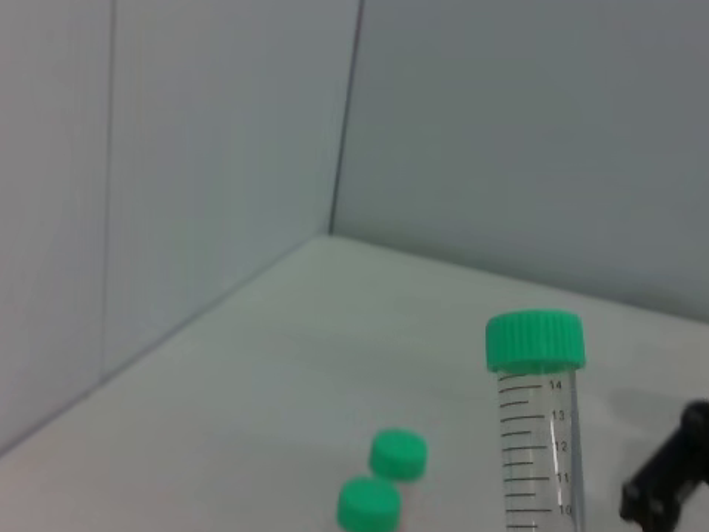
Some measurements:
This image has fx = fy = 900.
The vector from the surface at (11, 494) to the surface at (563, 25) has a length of 21.6 inches.
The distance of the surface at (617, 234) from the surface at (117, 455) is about 19.0 inches.
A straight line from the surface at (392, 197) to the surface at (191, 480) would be 16.5 inches long.
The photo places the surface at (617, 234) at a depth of 30.8 inches.
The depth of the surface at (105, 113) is 19.0 inches.
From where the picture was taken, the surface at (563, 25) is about 29.3 inches away.
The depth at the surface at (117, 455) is 18.9 inches.
